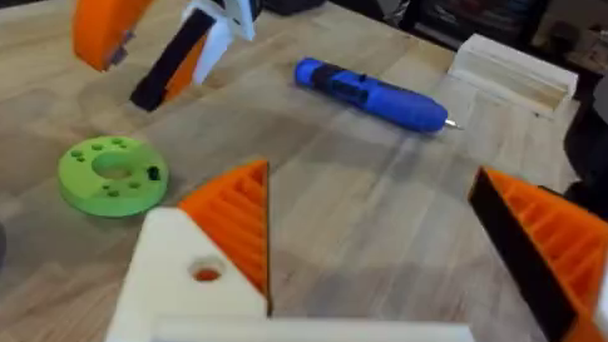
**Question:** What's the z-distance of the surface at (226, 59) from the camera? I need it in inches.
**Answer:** 25.7 inches

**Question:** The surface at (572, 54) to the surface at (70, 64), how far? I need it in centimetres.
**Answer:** 187.9 centimetres

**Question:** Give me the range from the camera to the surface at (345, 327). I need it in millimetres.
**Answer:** 91 millimetres

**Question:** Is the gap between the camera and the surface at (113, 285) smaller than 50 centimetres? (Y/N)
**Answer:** Y

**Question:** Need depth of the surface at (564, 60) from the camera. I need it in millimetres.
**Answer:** 1800 millimetres

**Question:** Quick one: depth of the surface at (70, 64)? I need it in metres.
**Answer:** 0.534 metres

